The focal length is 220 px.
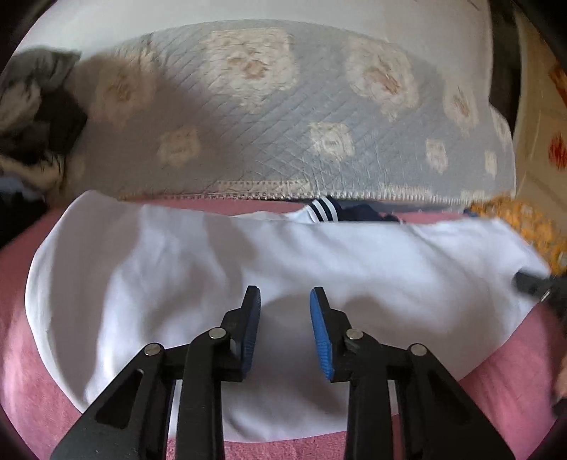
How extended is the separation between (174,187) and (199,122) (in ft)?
0.436

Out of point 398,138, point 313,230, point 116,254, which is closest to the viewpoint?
point 116,254

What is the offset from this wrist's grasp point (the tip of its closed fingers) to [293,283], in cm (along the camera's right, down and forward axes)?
(0.7, -0.2, 1.8)

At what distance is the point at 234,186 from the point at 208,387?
0.329 metres

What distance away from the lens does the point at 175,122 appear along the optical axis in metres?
0.343

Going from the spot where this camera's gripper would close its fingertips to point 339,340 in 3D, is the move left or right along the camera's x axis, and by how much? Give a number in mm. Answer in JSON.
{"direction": "right", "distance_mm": 22}

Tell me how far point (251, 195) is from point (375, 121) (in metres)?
0.303

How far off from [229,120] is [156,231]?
0.300 metres

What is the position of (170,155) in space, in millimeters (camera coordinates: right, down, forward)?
(-211, -153, 352)

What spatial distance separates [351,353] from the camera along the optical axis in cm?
7.1

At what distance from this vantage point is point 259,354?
3.97 inches

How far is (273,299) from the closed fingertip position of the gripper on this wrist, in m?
0.008

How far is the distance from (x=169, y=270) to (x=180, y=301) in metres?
0.027

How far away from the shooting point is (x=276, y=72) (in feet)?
1.096

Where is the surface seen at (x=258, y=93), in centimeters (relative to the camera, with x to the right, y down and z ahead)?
(-4.8, -27.3, 34.8)

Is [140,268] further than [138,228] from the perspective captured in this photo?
No

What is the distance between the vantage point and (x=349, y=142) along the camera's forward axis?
388mm

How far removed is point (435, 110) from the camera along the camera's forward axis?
38.1cm

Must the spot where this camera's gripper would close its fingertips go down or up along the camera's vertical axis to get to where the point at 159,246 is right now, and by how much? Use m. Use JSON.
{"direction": "up", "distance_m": 0.028}

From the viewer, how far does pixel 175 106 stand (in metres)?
0.333

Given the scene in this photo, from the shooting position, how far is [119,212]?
0.145 meters

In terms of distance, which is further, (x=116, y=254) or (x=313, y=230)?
(x=313, y=230)

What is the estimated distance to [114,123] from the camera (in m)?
0.311

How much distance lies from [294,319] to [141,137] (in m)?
0.435

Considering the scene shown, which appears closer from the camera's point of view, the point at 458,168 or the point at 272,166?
the point at 272,166

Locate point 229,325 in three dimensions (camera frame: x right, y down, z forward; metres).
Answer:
(-0.023, 0.037, 0.085)

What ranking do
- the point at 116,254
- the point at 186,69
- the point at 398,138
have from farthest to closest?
the point at 398,138 > the point at 186,69 > the point at 116,254
